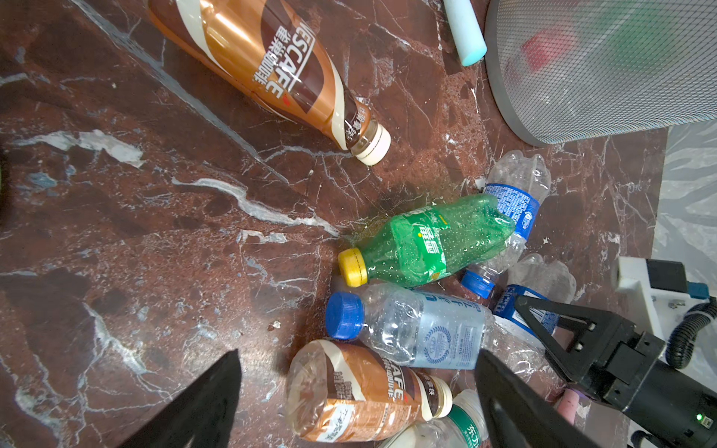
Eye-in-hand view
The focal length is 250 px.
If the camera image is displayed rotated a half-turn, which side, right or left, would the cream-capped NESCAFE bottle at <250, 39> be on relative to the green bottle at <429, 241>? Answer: right
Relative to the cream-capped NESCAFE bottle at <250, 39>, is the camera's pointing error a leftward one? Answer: no
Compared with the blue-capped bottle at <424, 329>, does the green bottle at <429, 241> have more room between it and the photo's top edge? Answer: no
